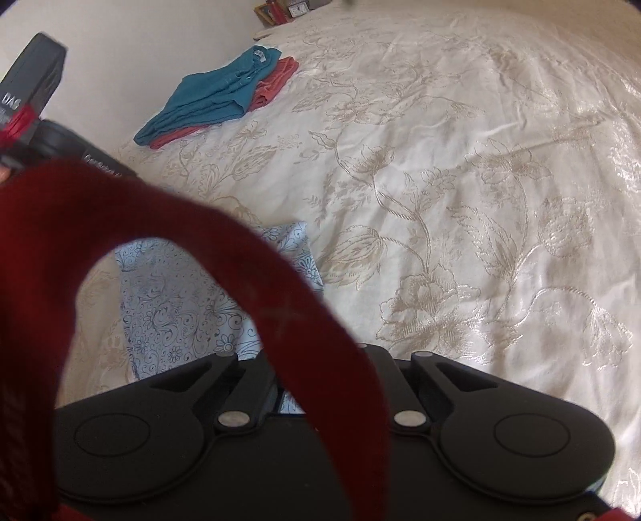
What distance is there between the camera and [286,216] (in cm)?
27.4

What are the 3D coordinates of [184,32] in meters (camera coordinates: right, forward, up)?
(-0.712, 1.071, 1.177)

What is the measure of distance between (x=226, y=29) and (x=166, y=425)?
1.859 m

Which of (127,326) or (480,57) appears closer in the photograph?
(127,326)

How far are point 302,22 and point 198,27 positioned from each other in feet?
2.550

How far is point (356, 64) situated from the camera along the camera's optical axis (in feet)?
1.431

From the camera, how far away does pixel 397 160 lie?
26.3 centimetres

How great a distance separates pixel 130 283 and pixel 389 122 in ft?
1.153

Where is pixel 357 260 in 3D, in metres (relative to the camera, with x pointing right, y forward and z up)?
(0.025, 0.221, 0.001)

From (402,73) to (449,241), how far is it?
30.4 cm

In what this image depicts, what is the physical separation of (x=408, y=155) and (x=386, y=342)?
176 millimetres

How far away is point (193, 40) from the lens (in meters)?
1.136

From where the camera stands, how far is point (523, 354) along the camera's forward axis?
0.143m

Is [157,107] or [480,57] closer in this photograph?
[480,57]

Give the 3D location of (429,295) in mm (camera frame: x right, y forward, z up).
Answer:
(69, 187, -22)

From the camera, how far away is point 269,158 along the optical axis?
0.329 m

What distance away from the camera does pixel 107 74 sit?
0.889m

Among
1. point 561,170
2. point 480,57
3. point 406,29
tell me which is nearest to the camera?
point 561,170

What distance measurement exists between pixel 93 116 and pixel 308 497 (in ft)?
5.058

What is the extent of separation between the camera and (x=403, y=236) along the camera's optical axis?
219mm

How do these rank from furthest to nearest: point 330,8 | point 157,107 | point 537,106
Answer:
point 157,107 > point 330,8 > point 537,106

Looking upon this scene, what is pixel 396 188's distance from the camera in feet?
0.807
